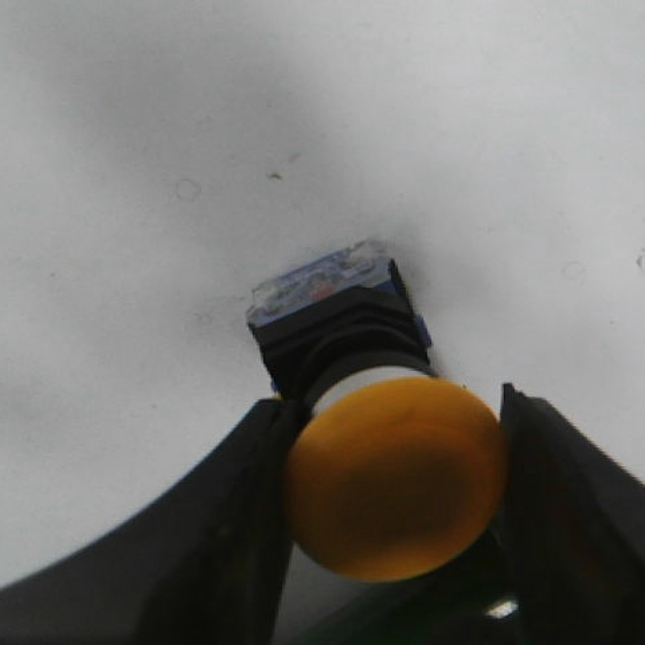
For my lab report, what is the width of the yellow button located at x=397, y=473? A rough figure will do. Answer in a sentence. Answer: The real-world width of the yellow button located at x=397, y=473 is close to 37 millimetres.
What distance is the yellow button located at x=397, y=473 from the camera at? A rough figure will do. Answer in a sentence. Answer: From the viewpoint of this photo, the yellow button located at x=397, y=473 is 105 millimetres away.
